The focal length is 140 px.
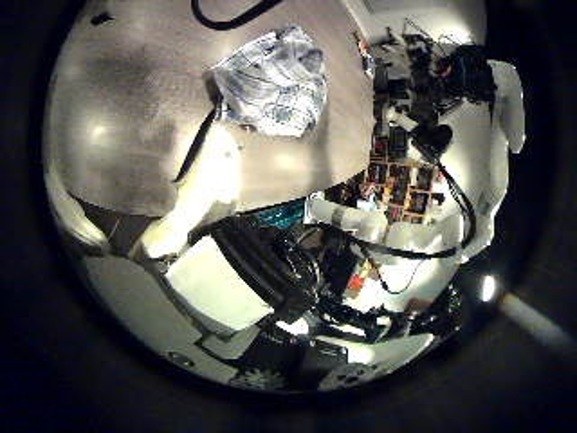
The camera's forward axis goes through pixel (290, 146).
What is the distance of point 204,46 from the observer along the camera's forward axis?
183 mm

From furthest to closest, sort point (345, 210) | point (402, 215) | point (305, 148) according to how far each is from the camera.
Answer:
1. point (402, 215)
2. point (345, 210)
3. point (305, 148)

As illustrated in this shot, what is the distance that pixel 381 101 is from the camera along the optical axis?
2.30 m

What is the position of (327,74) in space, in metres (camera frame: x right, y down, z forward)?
(0.137, -0.266, 0.465)

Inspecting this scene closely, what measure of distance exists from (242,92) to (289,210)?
458mm

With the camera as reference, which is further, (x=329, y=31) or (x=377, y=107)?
(x=377, y=107)

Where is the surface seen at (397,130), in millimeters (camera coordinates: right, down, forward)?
(1862, -266, 1983)

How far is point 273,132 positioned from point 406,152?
2558mm

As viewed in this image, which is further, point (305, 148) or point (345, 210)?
point (345, 210)

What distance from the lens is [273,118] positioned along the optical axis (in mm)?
220

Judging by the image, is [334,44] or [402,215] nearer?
[334,44]

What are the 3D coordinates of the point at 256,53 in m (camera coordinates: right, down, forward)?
(-0.062, -0.170, 0.216)

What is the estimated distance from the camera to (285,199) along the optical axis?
35.2cm

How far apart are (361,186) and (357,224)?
1545 mm

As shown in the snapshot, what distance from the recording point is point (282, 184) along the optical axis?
13.39 inches

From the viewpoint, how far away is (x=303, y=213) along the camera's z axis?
0.56m

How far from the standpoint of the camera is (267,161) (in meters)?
0.30

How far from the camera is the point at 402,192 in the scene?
6.095 ft

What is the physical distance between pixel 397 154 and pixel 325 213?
89.16 inches

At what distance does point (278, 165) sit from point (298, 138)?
0.10m

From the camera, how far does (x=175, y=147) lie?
0.572 ft

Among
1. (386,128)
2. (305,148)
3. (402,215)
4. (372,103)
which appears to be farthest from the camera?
(386,128)
